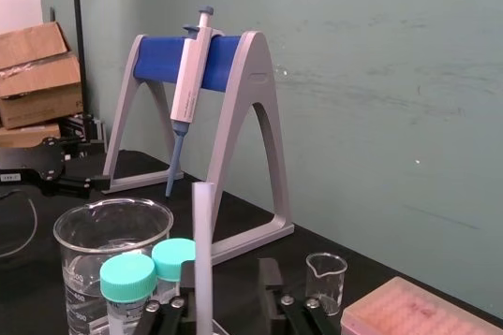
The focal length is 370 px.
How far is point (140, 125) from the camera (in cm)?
154.2
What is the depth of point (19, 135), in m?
1.680
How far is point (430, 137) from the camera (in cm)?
62.6
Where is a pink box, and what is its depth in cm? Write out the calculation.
Location: (400, 324)
Opposite edges: (341, 320), (482, 320)
Size in the image = 482 − 341 = 141 px
Actual size ≈ 10.9 cm
Distance from the camera = focal length × actual size / size in the image = 370 × 10.9 / 141 = 28.6 cm
